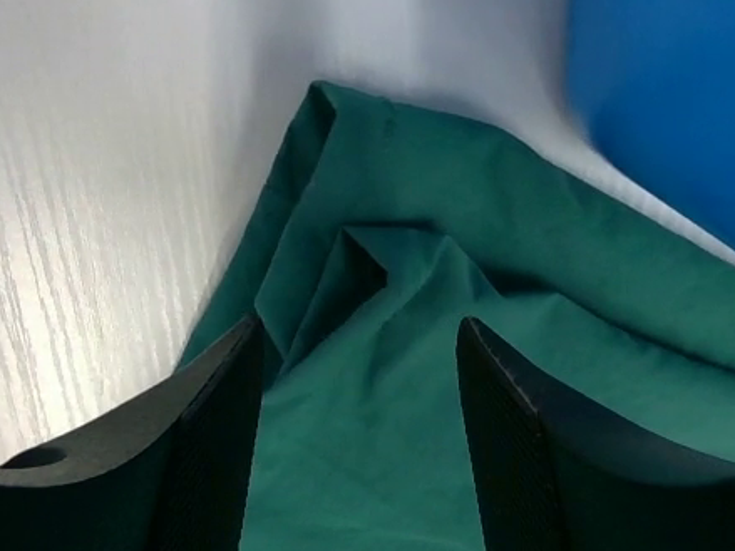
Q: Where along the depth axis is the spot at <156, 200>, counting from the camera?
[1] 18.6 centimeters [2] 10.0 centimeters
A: [1] 18.6 centimeters
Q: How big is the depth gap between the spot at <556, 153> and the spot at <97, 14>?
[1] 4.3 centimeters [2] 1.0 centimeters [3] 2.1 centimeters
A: [1] 4.3 centimeters
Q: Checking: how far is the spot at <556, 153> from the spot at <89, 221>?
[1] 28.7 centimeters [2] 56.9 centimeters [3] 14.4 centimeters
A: [3] 14.4 centimeters
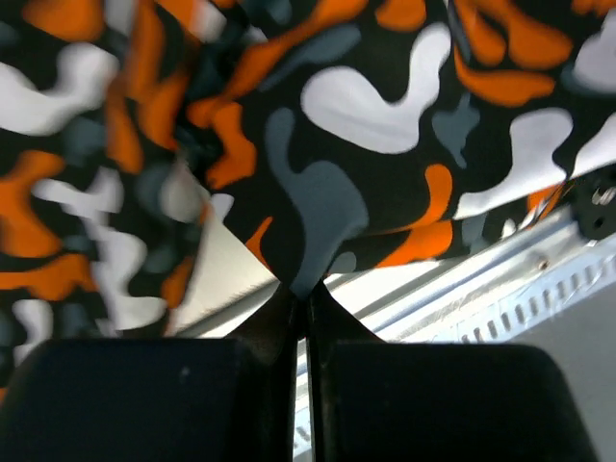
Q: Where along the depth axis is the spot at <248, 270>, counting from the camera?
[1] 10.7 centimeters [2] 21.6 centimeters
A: [2] 21.6 centimeters
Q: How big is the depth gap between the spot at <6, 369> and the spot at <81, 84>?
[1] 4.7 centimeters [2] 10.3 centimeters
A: [1] 4.7 centimeters
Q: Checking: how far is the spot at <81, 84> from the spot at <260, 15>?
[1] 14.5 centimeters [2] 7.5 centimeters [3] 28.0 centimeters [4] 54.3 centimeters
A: [2] 7.5 centimeters
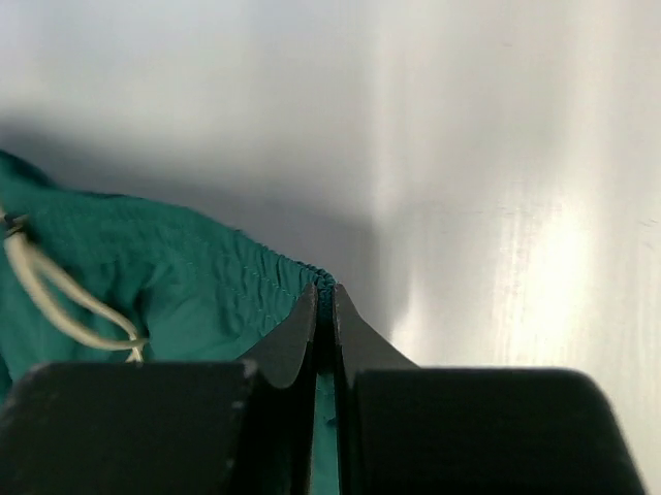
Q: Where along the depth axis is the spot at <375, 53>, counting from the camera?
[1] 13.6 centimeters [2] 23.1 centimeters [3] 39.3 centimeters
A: [2] 23.1 centimeters
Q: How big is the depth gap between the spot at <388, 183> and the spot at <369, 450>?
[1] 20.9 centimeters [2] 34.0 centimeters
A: [1] 20.9 centimeters
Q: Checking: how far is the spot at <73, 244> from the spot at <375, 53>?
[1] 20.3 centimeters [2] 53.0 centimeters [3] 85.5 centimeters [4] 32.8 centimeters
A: [1] 20.3 centimeters
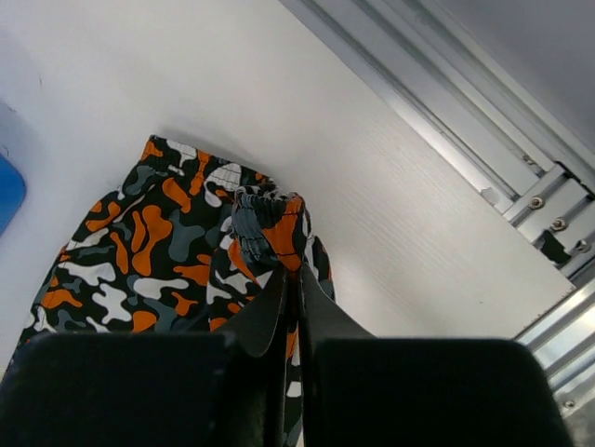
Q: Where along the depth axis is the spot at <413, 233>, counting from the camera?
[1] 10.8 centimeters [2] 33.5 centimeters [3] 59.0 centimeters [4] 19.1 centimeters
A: [2] 33.5 centimeters
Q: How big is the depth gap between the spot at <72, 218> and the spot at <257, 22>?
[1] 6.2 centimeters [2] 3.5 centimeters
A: [1] 6.2 centimeters
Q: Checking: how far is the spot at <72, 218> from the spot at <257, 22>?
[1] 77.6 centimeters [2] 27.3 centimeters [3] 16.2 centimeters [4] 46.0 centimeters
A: [2] 27.3 centimeters
